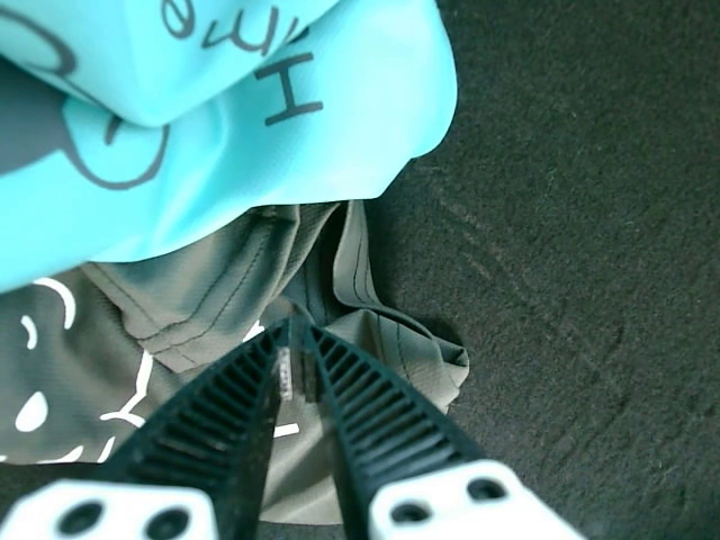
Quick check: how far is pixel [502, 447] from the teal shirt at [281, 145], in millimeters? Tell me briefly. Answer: The straight-line distance between pixel [502, 447] and the teal shirt at [281, 145] is 223 millimeters.
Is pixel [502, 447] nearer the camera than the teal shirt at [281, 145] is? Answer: No.
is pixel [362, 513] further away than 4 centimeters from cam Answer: Yes.
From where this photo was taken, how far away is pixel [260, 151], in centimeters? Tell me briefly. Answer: Relative to the camera, pixel [260, 151] sits at a depth of 12.6 centimeters.
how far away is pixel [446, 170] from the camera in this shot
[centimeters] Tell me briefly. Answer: The depth of pixel [446, 170] is 21.8 centimeters.
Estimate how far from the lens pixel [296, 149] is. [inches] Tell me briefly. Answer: The z-distance from the camera to pixel [296, 149] is 5.0 inches.
